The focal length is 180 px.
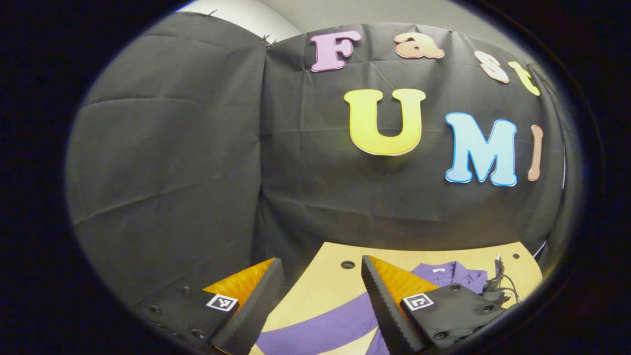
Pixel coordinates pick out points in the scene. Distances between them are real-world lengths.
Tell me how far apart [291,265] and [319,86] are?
1232 millimetres

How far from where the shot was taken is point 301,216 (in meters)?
0.90

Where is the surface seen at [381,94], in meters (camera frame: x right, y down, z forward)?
(0.289, -0.421, 0.652)

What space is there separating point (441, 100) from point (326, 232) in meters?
0.92

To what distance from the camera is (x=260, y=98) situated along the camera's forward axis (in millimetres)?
938

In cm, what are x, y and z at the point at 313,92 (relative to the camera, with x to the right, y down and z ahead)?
(-1.4, -49.8, 79.2)

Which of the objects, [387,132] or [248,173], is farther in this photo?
[248,173]

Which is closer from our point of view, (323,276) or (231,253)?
(323,276)

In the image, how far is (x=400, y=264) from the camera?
58.2 cm

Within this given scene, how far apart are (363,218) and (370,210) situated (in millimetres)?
59

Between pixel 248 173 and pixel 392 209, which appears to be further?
pixel 248 173

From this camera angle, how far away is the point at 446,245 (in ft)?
1.94

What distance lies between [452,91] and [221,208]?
1.26 m

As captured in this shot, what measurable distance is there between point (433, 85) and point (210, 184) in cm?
115.1

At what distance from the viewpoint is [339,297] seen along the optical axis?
440mm

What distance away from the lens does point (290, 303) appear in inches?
16.08

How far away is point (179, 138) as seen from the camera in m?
0.54

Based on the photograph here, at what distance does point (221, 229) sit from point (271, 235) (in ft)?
1.21

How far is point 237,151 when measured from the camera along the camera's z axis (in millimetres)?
839

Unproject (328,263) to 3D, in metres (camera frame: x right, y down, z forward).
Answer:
(0.050, 0.405, 0.638)

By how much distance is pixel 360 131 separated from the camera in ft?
2.34
